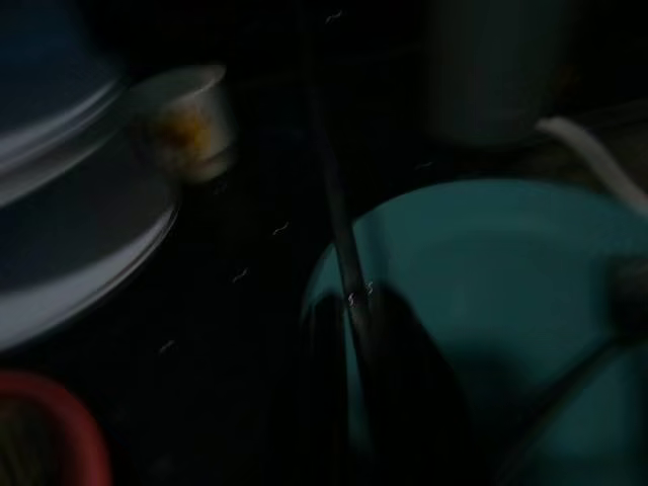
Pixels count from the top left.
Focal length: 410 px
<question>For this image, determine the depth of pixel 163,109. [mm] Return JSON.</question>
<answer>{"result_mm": 333}</answer>
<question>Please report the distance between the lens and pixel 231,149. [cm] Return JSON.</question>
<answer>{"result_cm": 39.2}</answer>
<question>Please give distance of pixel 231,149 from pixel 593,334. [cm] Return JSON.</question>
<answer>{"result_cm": 32.3}</answer>
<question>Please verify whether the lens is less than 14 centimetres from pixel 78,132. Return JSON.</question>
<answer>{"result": false}</answer>
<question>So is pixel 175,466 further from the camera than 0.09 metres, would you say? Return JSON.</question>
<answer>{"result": true}</answer>
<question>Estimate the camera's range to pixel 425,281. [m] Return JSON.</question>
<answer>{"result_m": 0.255}</answer>
